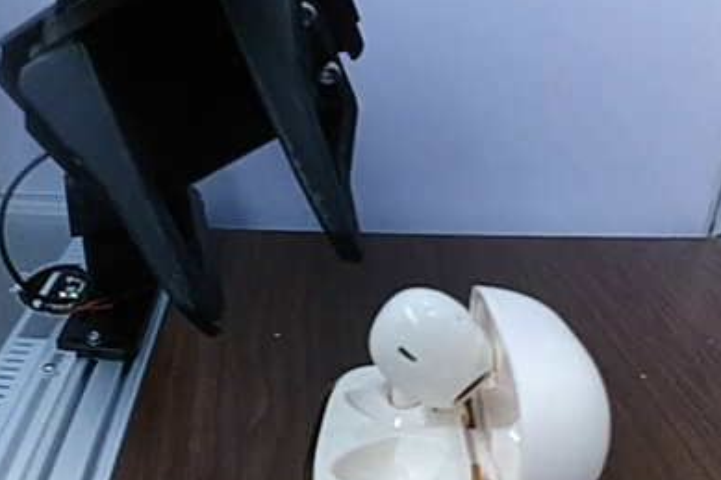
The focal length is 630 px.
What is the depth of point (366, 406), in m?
0.089
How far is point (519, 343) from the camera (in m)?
0.083
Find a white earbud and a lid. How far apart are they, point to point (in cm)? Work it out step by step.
White earbud: at (429, 347), depth ≈ 8.3 cm
Lid: at (540, 414), depth ≈ 7.4 cm
Difference in the image plane ≈ 1.5 cm
Depth difference = 8.3 − 7.4 = 0.9 cm
Straight-line distance = √(difference in the image plane² + depth difference²) = √(1.5² + 0.9²) = 1.7 cm
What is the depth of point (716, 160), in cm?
80.4
